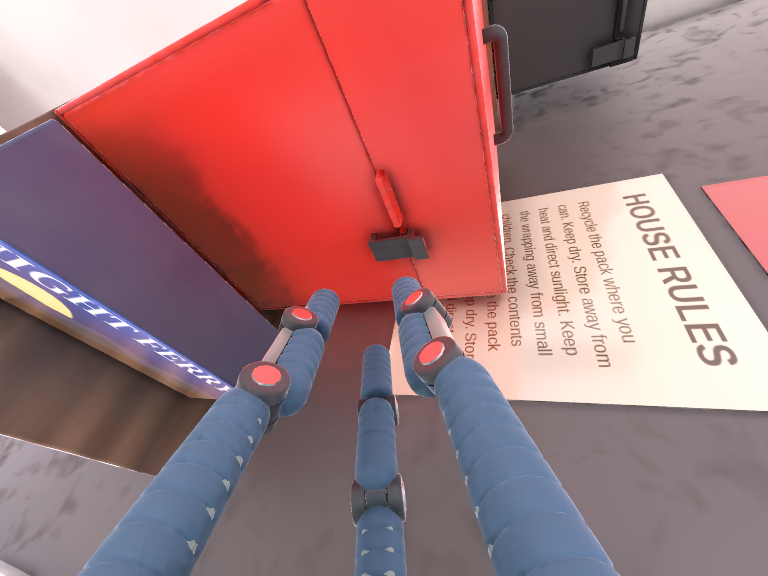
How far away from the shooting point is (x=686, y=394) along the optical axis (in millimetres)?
197

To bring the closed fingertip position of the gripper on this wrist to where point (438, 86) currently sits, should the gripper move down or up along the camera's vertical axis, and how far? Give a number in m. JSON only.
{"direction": "up", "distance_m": 0.122}

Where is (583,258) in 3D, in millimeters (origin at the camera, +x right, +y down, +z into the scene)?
(181, -27, 287)

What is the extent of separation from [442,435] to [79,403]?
0.250 metres

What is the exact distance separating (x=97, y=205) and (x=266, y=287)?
0.174 metres

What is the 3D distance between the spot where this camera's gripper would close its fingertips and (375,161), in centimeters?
10.4

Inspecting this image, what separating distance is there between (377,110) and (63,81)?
43.78 inches

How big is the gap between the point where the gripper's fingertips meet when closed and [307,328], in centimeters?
4.4

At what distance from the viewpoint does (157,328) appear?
0.187m

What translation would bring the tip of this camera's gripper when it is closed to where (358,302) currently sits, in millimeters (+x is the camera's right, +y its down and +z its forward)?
(-18, -6, 156)

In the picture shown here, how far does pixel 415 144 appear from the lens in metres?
0.184

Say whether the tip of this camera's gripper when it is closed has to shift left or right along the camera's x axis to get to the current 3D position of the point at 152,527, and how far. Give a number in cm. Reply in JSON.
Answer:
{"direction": "left", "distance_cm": 3.2}

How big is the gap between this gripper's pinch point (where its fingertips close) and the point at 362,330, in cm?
16.3

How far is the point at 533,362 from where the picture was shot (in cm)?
24.3

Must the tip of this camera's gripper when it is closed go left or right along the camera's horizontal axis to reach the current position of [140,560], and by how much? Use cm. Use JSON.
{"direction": "left", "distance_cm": 3.1}

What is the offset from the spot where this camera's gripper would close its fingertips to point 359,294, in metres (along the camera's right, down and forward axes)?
(-0.016, -0.014, 0.145)

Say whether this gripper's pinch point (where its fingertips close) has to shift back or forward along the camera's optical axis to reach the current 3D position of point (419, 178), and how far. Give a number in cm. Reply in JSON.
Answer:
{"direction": "forward", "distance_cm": 3.5}

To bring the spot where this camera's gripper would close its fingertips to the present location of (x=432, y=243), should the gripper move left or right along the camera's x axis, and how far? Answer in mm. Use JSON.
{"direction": "right", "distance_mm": 45}

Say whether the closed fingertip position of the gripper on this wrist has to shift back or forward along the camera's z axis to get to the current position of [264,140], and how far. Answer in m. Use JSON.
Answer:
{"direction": "forward", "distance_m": 0.035}

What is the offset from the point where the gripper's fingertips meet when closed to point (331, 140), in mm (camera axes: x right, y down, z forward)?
(-24, -110, 27)
